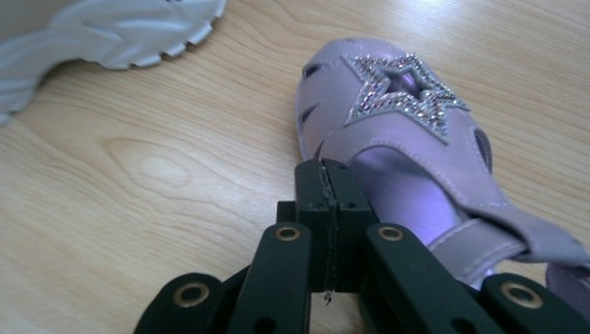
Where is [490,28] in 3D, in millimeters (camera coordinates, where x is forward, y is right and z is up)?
(199, 130, 91)

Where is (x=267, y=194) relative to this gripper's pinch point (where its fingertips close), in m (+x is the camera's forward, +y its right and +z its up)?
(0.025, -0.021, -0.006)

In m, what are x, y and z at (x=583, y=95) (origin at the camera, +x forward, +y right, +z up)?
(0.179, 0.172, 0.042)

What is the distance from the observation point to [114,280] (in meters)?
0.117

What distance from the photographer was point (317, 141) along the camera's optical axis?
9.7 centimetres

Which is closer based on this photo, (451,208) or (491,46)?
(451,208)

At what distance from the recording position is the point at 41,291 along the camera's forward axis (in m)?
0.113

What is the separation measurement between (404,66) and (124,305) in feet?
0.458

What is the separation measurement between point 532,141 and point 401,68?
0.104 metres

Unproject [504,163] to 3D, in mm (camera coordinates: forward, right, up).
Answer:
(154, 108, 2)

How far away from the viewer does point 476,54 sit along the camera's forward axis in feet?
0.613

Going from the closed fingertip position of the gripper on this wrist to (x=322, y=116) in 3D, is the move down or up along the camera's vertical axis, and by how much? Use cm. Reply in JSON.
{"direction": "up", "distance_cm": 2.5}

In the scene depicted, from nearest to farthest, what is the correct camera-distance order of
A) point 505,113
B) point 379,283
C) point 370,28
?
point 379,283, point 505,113, point 370,28

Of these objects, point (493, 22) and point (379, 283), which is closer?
point (379, 283)

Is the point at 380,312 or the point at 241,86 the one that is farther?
the point at 241,86

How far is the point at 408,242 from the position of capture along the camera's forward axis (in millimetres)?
66

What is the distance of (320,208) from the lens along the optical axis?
76mm

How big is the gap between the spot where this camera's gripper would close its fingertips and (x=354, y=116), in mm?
28

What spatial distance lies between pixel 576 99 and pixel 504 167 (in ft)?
0.248

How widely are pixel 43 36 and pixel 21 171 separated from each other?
60mm

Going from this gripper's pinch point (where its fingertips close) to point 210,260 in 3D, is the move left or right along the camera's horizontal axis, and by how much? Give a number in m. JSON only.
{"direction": "left", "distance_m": 0.043}

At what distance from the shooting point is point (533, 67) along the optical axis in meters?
0.186

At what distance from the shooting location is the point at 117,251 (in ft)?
0.399

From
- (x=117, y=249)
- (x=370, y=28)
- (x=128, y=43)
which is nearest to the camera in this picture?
(x=117, y=249)

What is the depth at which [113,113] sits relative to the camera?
149mm

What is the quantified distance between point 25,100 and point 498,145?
0.785 feet

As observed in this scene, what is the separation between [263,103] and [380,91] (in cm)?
6.9
